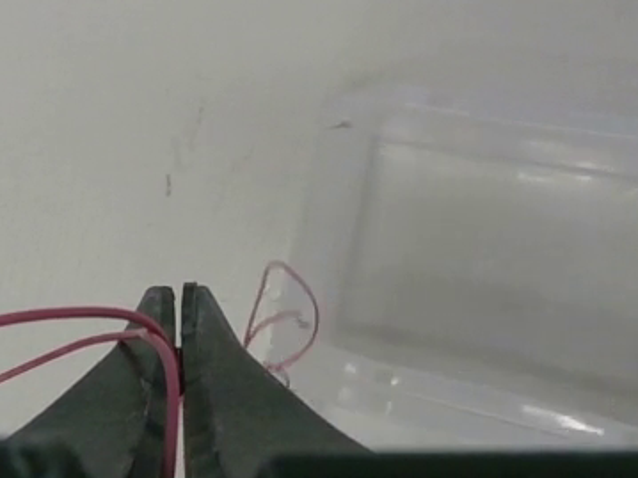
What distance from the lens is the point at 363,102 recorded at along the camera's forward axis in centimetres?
40.0

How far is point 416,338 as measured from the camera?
0.385m

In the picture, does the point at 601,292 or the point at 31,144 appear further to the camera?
the point at 31,144

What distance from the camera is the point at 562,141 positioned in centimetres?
37.6

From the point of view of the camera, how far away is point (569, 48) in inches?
15.36

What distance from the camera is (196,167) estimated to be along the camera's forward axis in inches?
16.23

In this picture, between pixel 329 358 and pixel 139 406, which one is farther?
pixel 329 358

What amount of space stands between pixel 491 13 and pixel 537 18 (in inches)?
0.85

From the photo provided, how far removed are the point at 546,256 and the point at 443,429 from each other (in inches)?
3.70

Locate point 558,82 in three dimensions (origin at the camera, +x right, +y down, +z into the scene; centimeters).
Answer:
(11.2, -7.6, 38.9)

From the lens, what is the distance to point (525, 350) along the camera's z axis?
14.93 inches

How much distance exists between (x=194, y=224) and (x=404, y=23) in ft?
0.496

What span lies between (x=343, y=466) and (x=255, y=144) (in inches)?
15.02

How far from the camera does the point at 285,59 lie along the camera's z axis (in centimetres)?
41.0

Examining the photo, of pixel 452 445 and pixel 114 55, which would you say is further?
pixel 114 55

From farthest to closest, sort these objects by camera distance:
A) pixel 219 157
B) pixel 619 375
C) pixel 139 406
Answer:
pixel 219 157, pixel 619 375, pixel 139 406

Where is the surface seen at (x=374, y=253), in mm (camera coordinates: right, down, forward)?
(25, 6, 391)

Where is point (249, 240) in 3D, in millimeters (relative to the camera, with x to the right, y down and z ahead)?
(-38, 0, 405)

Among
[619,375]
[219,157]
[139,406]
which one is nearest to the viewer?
[139,406]

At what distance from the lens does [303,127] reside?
405mm

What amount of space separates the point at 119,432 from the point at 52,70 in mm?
398

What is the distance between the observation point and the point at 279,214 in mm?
403

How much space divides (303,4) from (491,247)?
16.0 cm
